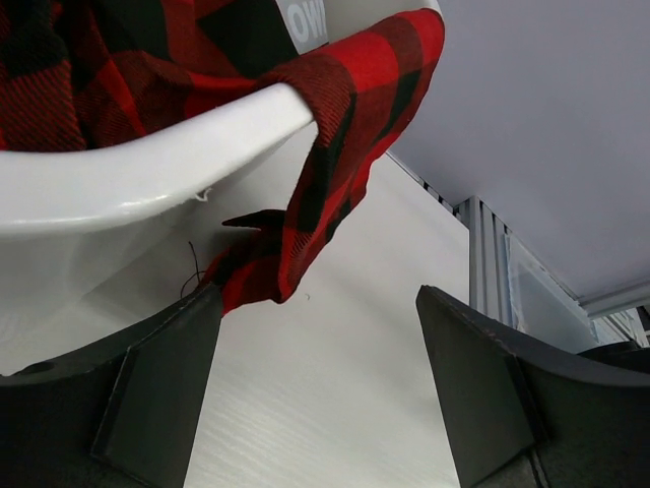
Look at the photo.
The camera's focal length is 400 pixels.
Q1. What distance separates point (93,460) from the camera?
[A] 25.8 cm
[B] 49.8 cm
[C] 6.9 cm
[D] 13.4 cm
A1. [C] 6.9 cm

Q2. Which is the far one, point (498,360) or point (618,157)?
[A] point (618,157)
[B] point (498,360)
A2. [A] point (618,157)

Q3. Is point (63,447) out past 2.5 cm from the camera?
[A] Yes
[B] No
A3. [A] Yes

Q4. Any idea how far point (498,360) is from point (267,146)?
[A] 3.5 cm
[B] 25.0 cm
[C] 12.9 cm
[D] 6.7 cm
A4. [D] 6.7 cm

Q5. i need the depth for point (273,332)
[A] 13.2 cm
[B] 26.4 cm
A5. [B] 26.4 cm

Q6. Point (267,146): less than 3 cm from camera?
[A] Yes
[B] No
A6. [B] No

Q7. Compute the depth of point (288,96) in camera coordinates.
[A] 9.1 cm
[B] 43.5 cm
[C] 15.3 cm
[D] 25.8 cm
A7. [A] 9.1 cm

